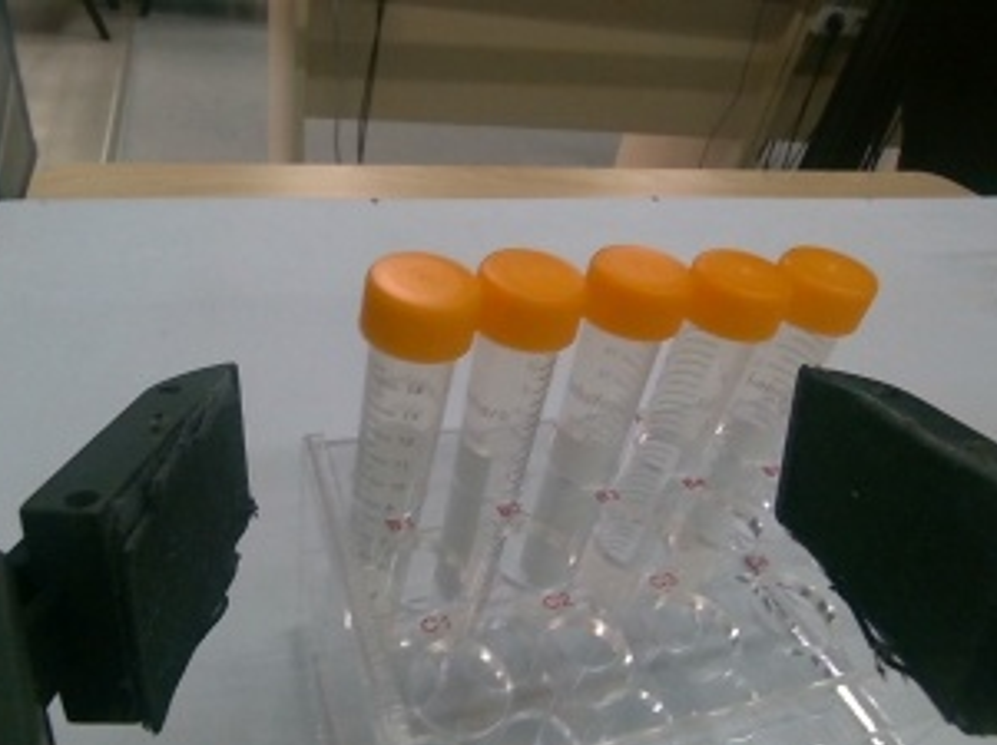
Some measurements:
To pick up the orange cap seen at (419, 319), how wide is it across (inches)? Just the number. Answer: 0.8
